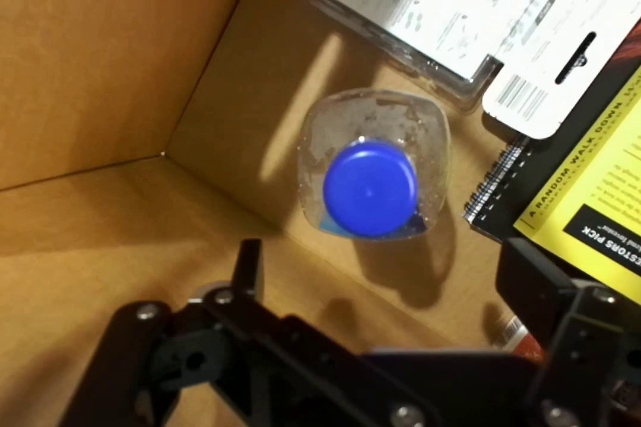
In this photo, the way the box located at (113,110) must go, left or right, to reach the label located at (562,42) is right.
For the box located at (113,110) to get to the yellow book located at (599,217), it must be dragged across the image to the right.
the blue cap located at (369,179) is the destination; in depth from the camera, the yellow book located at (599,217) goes closer
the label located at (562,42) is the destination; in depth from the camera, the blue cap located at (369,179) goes farther
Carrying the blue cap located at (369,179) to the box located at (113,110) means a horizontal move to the left in the frame.
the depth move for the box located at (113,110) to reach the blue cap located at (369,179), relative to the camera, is closer
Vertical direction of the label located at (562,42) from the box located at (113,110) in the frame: up
